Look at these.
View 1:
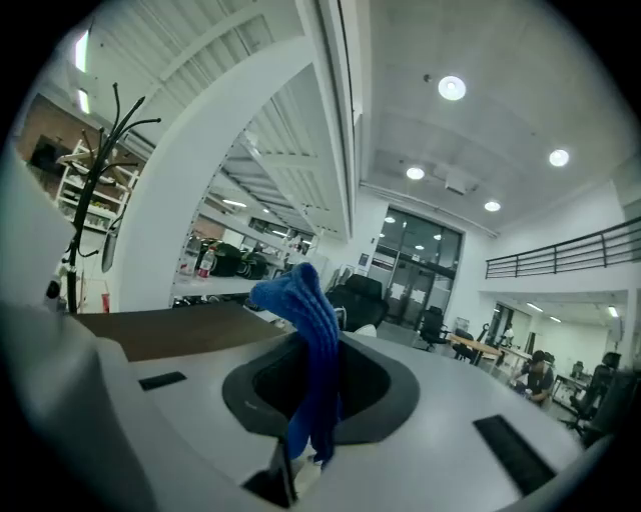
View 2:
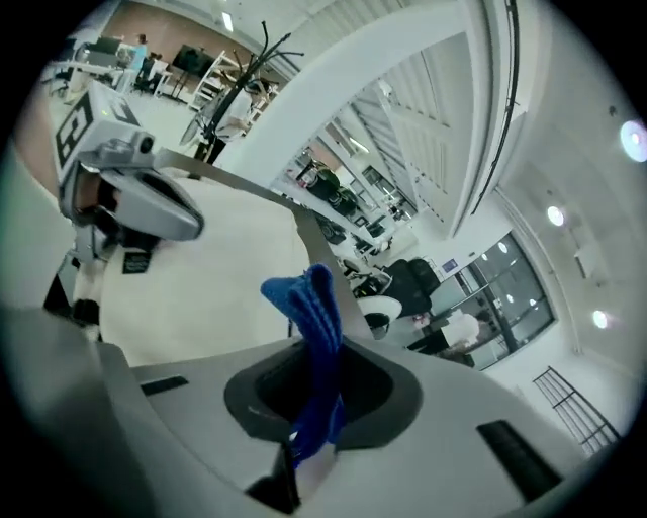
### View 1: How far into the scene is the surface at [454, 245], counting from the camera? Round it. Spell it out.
Four hundred eighty-five centimetres.

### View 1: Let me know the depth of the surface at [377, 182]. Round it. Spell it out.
Five hundred forty-seven centimetres.

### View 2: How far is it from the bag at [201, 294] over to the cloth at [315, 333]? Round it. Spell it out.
Fourteen centimetres.

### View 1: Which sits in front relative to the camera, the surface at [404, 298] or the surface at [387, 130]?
The surface at [387, 130].

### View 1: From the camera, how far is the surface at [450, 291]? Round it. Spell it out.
Four hundred sixty-one centimetres.

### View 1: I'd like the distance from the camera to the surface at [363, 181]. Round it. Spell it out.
Five hundred fifty-five centimetres.

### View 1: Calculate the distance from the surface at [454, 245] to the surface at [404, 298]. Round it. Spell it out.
Two hundred ninety-seven centimetres.

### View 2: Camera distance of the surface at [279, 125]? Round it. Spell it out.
Fifty-four centimetres.

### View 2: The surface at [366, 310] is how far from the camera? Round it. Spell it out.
Ninety centimetres.

